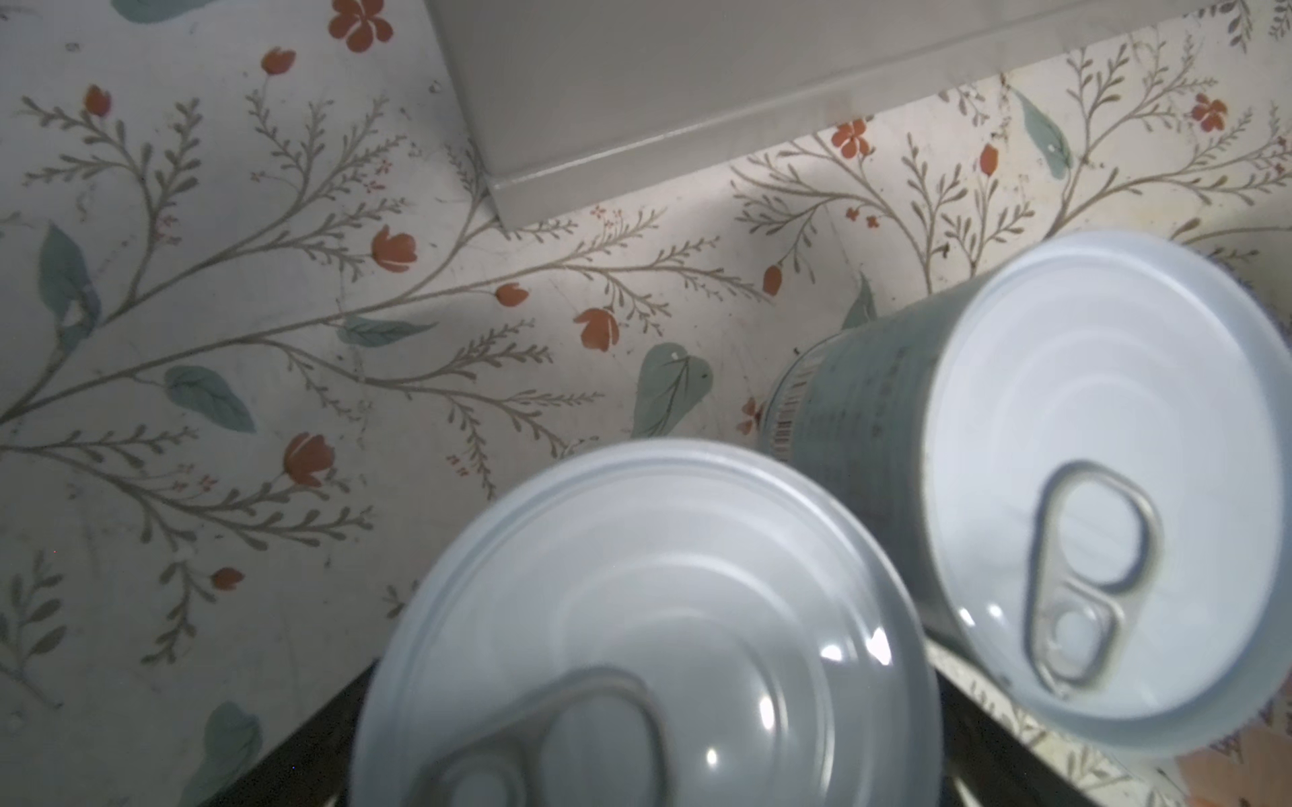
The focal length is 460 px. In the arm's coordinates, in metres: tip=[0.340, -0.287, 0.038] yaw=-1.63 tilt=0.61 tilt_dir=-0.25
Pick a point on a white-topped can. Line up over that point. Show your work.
White-topped can: at (1047, 427)
Where the gripper would land: (630, 626)
Error right in the image ≈ 0.059 m
Error up in the image ≈ 0.044 m
Image right, in the arm's axes = (cos(yaw), sin(yaw)) = (cos(-1.63), sin(-1.63)) = (-0.059, -0.998)
Image up, in the arm's axes = (-sin(yaw), cos(yaw)) = (0.998, -0.059)
Move = error right · image right + error up · image up = 0.059 · (-0.059, -0.998) + 0.044 · (0.998, -0.059) = (0.040, -0.061) m
New position = tip + move = (0.340, -0.287) + (0.040, -0.061) = (0.380, -0.348) m
Distance to move = √(0.040² + (-0.061)²) = 0.073 m
Lined up before moving (within 0.02 m)? 0.073 ≥ 0.02, so no
